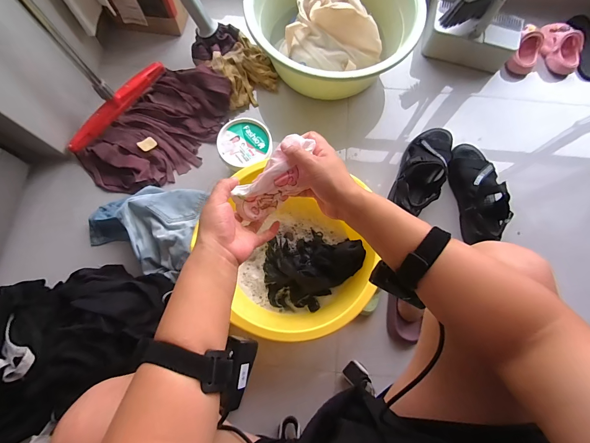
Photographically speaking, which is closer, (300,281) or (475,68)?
(300,281)

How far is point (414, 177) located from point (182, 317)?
0.771 meters

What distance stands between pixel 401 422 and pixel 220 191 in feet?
1.219

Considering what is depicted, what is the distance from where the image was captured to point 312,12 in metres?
0.814

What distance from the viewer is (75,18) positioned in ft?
2.684

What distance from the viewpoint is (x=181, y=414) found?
24.9 cm

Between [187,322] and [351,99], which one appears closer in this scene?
[187,322]

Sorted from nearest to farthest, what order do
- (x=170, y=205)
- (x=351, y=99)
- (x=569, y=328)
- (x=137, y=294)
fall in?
1. (x=569, y=328)
2. (x=137, y=294)
3. (x=170, y=205)
4. (x=351, y=99)

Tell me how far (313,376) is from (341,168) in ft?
1.844

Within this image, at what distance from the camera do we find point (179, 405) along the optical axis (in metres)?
0.251

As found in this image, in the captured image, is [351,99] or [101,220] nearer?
[101,220]

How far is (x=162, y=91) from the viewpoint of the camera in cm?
88.3

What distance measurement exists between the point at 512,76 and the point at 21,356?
4.979 ft

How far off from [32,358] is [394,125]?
1386 mm

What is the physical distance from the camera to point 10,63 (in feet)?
2.190

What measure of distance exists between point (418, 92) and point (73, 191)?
1.181 metres

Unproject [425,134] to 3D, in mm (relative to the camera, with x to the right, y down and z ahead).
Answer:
(373, -249, 869)

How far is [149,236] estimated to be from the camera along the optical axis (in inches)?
28.73

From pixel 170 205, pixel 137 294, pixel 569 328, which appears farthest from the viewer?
pixel 170 205

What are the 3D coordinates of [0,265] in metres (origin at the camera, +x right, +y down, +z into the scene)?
(-0.727, 0.109, 0.752)

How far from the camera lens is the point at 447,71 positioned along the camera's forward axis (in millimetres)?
1032

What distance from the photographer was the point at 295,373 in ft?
2.359

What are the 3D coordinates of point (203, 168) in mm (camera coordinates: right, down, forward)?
(-259, -150, 861)
